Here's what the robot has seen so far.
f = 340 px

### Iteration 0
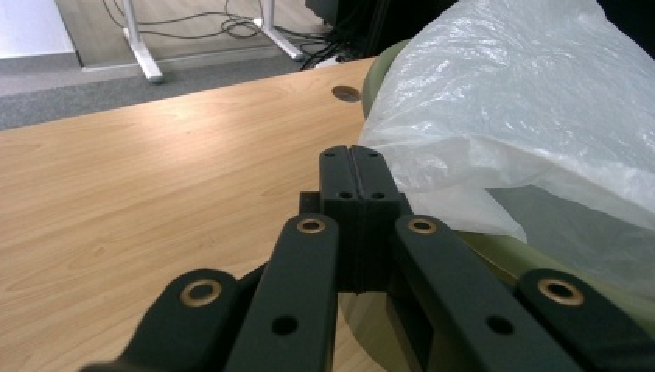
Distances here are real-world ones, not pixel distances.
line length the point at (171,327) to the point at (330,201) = 0.046 m
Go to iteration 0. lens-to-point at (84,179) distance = 0.339 m
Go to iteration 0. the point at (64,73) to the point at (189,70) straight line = 0.500 m

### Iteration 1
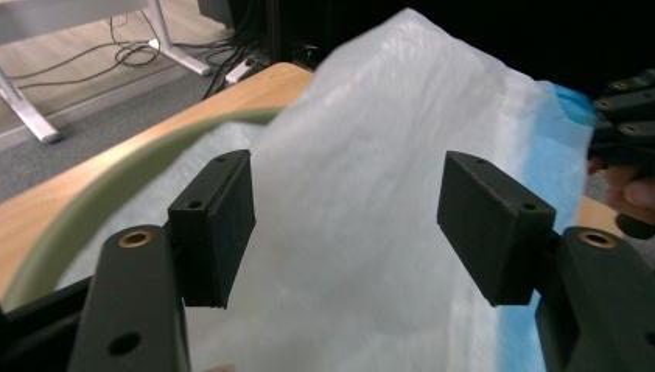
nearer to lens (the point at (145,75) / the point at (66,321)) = the point at (66,321)
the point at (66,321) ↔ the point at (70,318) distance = 0.001 m
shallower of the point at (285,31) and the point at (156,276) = the point at (156,276)
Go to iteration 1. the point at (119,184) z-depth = 0.169 m

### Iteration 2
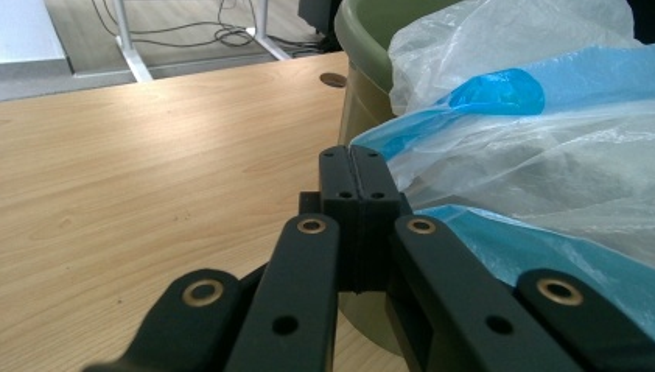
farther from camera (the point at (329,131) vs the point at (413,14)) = the point at (329,131)
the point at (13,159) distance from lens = 0.308 m
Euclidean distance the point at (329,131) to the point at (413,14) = 0.216 m

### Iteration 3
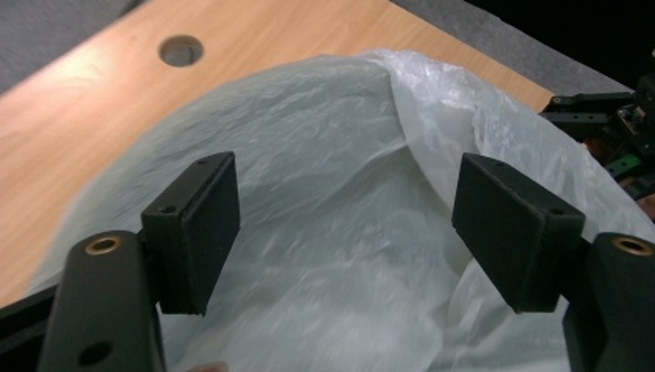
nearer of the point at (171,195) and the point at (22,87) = the point at (171,195)
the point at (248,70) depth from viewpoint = 0.384 m
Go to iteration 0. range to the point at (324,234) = 0.075 m
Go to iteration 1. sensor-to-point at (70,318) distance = 0.065 m
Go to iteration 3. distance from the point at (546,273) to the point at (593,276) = 0.012 m
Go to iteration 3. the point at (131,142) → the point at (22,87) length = 0.129 m
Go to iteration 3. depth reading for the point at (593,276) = 0.064 m
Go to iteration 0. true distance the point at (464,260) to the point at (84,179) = 0.387 m
